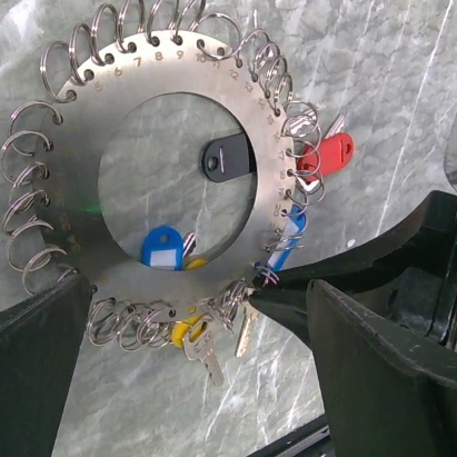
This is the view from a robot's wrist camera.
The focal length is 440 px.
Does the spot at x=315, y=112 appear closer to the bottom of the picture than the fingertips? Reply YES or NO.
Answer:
NO
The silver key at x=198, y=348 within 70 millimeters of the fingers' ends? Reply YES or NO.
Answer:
NO
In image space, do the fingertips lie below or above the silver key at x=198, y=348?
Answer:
above
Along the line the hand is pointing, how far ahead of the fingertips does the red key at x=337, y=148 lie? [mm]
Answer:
131 millimeters
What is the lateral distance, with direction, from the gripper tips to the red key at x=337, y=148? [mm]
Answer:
right 81 millimeters
